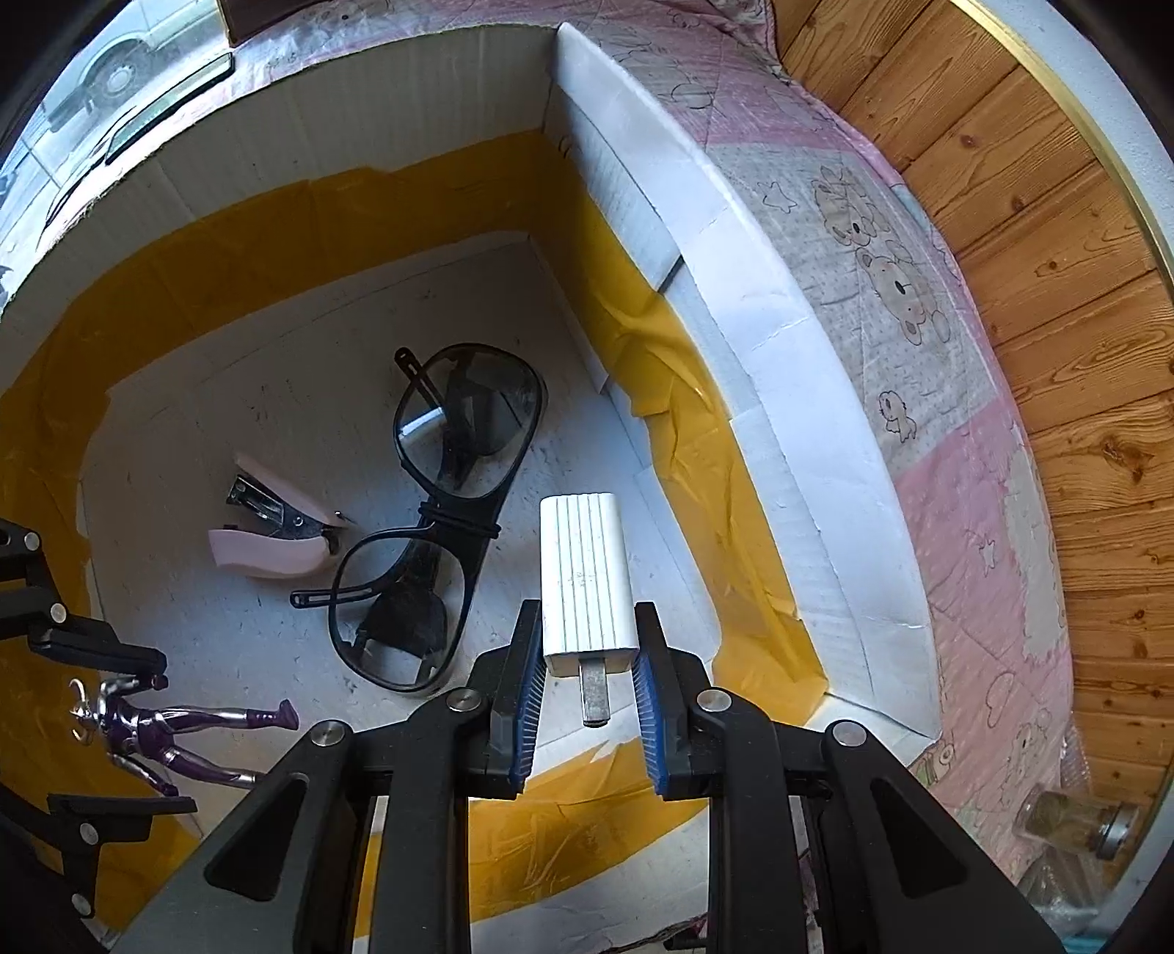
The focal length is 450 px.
Question: If this photo were rotated a quarter turn clockwise, which part would the pink stapler end up in, bottom or top?
Answer: top

Question: Of right or left, which half of the picture contains the pink stapler?
Answer: left

